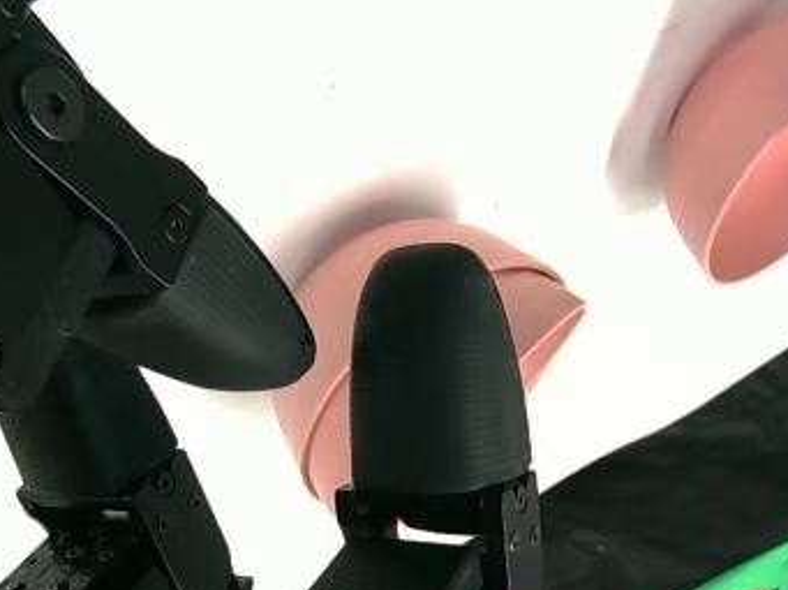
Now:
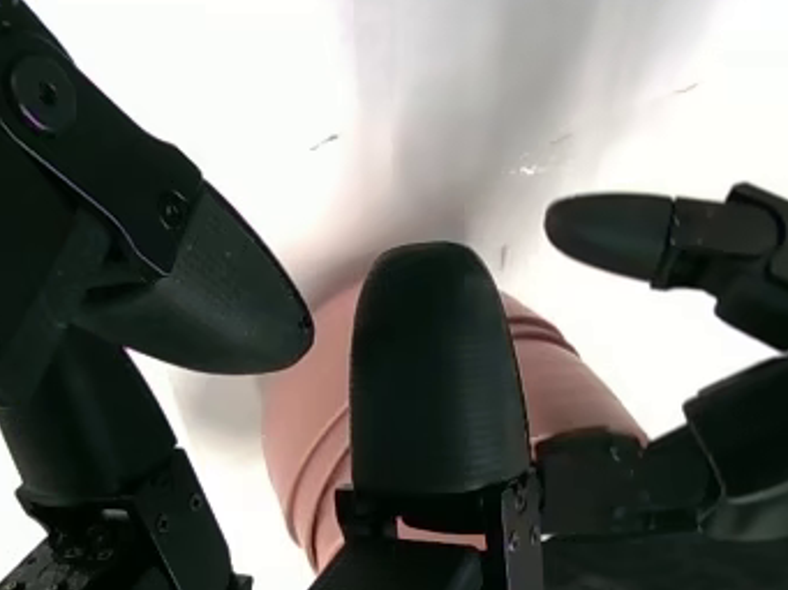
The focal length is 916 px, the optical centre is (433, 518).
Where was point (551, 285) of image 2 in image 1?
[544, 235]
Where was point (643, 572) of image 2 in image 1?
[634, 525]
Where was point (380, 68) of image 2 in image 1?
[380, 19]
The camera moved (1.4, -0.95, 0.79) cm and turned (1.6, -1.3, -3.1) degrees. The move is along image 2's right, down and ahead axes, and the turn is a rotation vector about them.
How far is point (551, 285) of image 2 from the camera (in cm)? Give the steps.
Same point in image 1: (544, 235)
Lens distortion: small
Without the rotation = (544, 235) rotated by (-1.6, 1.3, 3.1) degrees = (579, 269)
Shift in x = 579 - 551 = 28 px
Pixels from centre = 579 - 433 = 146 px
Depth = (focal length * move right - pixels from centre * move ahead) / shift = (916 * 1.4 - 146 * 0.79) / 28 = (1282.4 - 115.34) / 28 = 1167.06 / 28 = 41.7 cm
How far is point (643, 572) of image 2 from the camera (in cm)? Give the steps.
Same point in image 1: (634, 525)
Lens distortion: small
Without the rotation = (634, 525) rotated by (-1.6, 1.3, 3.1) degrees = (655, 562)
Shift in x = 655 - 643 = 12 px
Pixels from centre = 655 - 433 = 222 px
Depth = (focal length * move right - pixels from centre * move ahead) / shift = (916 * 1.4 - 222 * 0.79) / 12 = (1282.4 - 175.38) / 12 = 1107.02 / 12 = 92.3 cm
